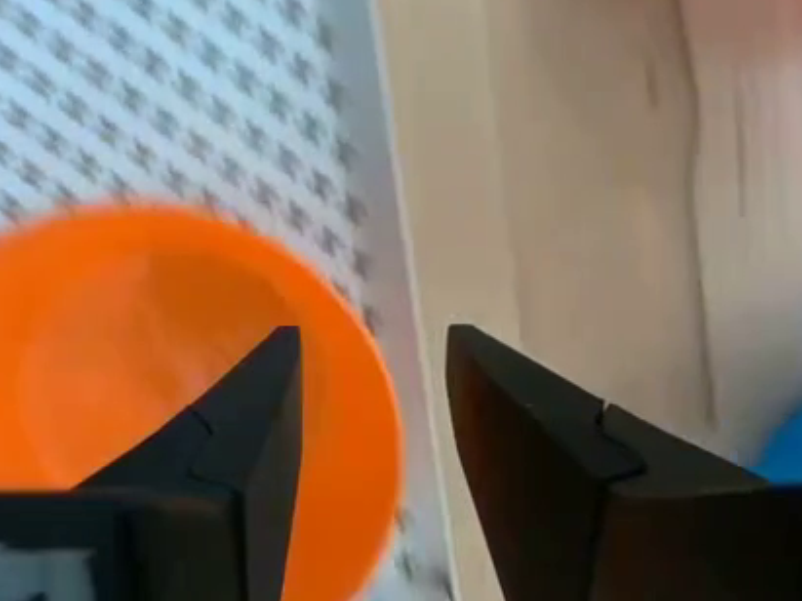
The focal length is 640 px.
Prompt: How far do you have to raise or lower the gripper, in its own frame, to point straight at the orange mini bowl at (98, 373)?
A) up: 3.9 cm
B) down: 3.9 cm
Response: B

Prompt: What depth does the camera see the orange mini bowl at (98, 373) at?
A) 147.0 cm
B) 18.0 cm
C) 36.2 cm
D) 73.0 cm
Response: B

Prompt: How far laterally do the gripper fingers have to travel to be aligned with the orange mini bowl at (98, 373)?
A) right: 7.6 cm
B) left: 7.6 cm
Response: B

